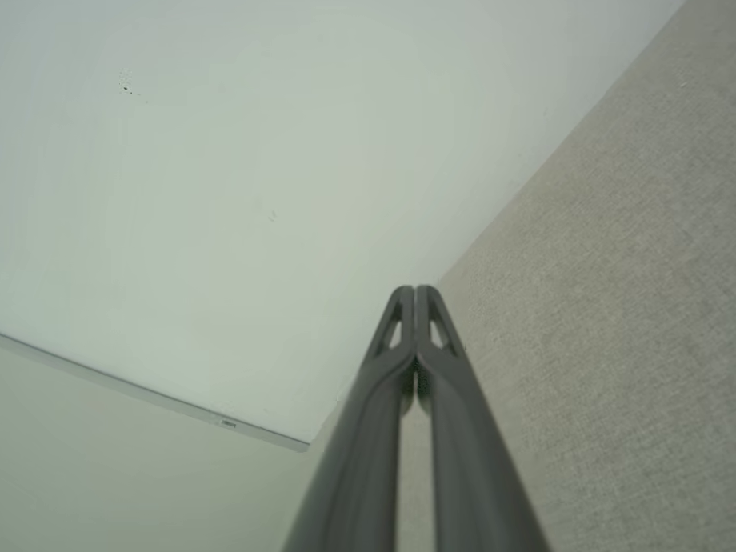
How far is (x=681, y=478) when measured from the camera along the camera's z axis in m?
0.145

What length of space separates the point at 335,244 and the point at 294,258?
0.292 ft

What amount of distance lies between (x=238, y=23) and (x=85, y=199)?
1.500 feet

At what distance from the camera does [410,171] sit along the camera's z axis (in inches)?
24.03

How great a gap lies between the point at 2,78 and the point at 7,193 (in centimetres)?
20.7

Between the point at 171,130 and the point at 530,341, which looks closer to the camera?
the point at 530,341

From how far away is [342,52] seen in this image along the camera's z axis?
21.01 inches

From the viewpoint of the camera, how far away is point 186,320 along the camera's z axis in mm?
914

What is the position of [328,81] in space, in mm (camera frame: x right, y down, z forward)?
(-55, -275, 558)

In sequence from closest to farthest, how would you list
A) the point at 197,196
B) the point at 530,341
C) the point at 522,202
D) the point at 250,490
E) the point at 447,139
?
the point at 530,341, the point at 522,202, the point at 447,139, the point at 197,196, the point at 250,490

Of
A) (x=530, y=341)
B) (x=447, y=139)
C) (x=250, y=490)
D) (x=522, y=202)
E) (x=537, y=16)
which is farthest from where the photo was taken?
(x=250, y=490)

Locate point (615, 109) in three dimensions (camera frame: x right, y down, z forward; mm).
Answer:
(205, -139, 300)

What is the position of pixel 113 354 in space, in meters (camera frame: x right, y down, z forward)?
(-0.609, 0.187, 0.999)

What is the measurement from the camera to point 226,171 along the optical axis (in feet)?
2.220

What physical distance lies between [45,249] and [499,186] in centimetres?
87.2

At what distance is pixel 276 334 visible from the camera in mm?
890

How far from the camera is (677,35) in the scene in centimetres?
26.9

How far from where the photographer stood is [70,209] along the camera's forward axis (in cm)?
78.6

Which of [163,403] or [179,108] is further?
[163,403]

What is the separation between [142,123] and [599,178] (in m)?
0.676

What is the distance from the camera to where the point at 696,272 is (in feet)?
0.567

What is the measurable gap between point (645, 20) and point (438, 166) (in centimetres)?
31.7

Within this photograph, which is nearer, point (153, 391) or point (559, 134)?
point (559, 134)
